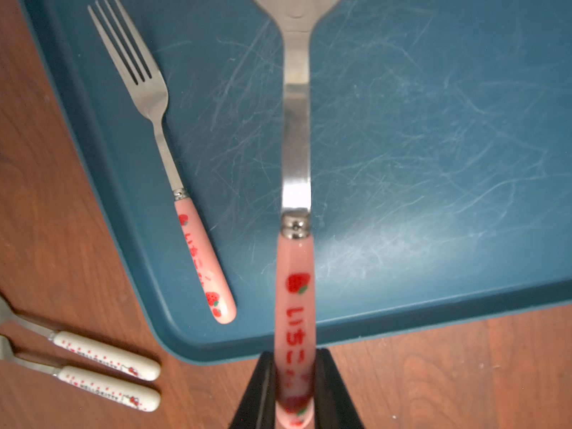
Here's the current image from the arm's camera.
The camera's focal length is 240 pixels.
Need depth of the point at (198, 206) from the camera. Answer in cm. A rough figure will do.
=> Approximately 16 centimetres.
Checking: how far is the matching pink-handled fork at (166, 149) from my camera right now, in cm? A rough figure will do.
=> Approximately 15 centimetres.
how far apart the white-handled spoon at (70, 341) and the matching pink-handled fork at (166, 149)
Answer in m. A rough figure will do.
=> Approximately 0.17 metres.
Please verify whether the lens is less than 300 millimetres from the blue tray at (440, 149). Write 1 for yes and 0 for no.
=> 1
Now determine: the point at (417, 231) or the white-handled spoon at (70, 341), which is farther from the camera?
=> The white-handled spoon at (70, 341).
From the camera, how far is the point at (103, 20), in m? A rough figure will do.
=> Approximately 0.14 metres.
